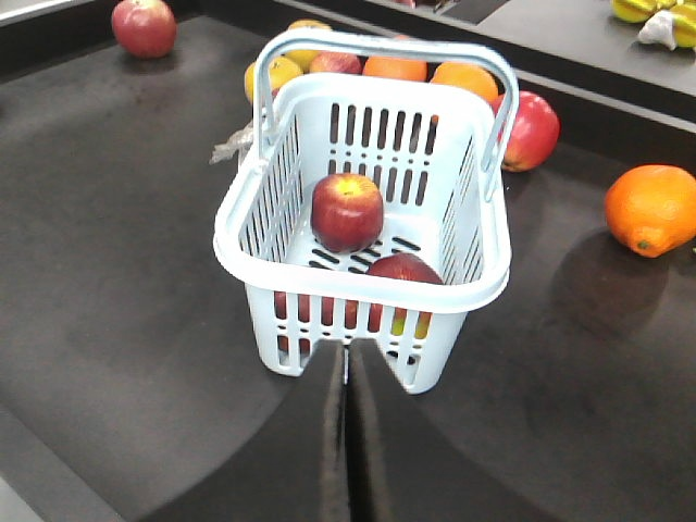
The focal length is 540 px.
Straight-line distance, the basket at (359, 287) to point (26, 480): twenty-five centimetres.
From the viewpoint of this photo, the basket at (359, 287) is thirty-two centimetres away.
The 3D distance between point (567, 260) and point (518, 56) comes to thirty-seven centimetres.
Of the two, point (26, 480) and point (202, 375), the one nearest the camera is point (26, 480).
